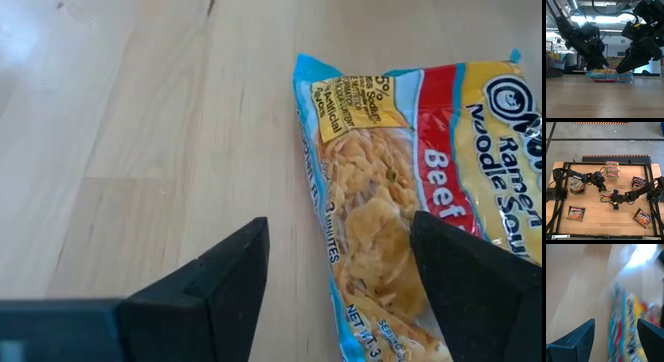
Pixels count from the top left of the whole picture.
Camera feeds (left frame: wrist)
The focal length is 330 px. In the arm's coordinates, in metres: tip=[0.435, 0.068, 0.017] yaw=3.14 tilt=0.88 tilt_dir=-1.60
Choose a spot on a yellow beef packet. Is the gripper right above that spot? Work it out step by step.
Yellow beef packet: at (440, 191)
Where the gripper would land: (338, 236)
Gap right in the picture ≈ 0.036 m
Gap up in the picture ≈ 0.015 m
Picture right, in the arm's axes = (cos(yaw), sin(yaw)) = (cos(3.14), sin(3.14)) = (-1.000, 0.002)
Picture up, in the arm's axes = (-sin(yaw), cos(yaw)) = (-0.002, -1.000)
Move = gap right · picture right + gap up · picture up = 0.036 · (-1.000, 0.002) + 0.015 · (-0.002, -1.000) = (-0.036, -0.015) m
Target = tip + move = (0.435, 0.068) + (-0.036, -0.015) = (0.399, 0.053) m
Length of the move = √((-0.036)² + (-0.015)²) = 0.039 m
Lined up (within 0.02 m)? 0.039 ≥ 0.02, so no
